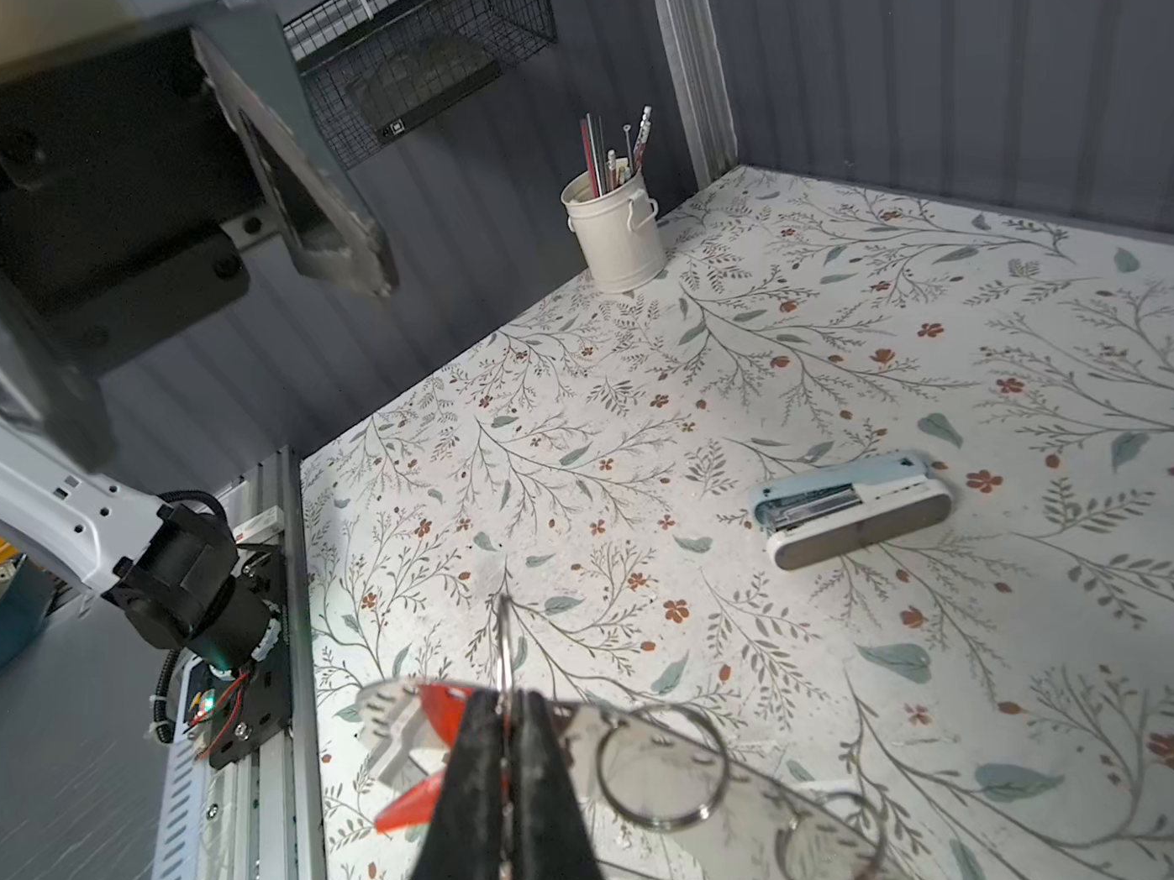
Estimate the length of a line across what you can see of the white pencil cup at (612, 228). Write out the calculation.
Physical span: about 9.3 cm
Opposite edges: (580, 244), (657, 208)
Apparent span = sqrt((657 - 580)^2 + (244 - 208)^2) = 85 px
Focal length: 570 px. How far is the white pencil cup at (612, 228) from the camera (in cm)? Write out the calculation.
Distance = focal length * physical span / apparent span = 570 * 9.3 / 85 = 62.4 cm
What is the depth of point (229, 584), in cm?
48.9
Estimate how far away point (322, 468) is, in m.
0.703
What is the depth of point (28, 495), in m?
0.395
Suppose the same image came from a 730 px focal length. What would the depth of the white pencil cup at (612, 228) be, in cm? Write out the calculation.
Distance = focal length * physical span / apparent span = 730 * 9.3 / 85 = 79.9 cm
